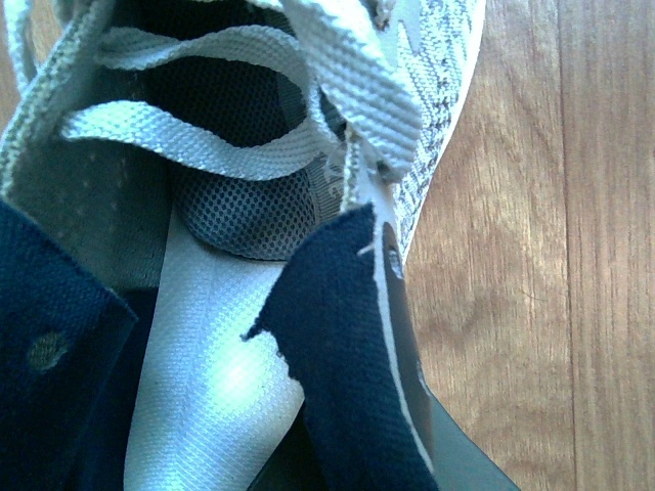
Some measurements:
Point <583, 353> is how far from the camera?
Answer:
13.9 centimetres
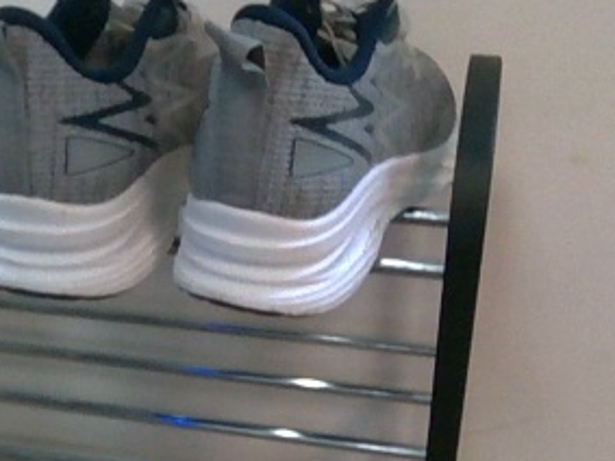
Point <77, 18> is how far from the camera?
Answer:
38.8 centimetres
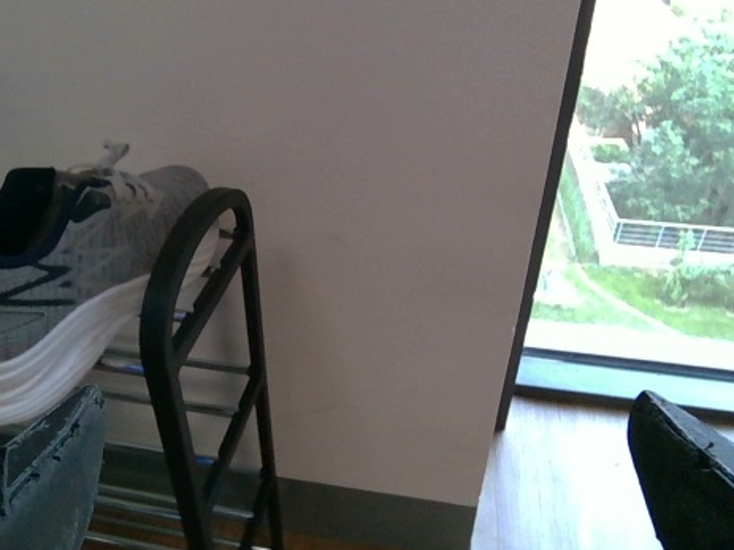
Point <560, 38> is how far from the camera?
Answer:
48.8 centimetres
